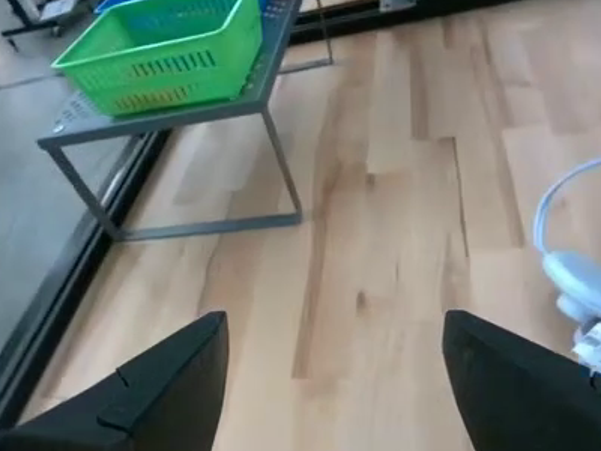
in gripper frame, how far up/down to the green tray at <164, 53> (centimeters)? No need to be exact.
6 centimeters up
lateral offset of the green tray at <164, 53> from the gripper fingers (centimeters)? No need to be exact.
10 centimeters left
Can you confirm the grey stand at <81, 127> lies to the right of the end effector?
No
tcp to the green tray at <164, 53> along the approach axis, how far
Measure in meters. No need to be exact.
About 0.27 meters
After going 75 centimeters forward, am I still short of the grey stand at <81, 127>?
No
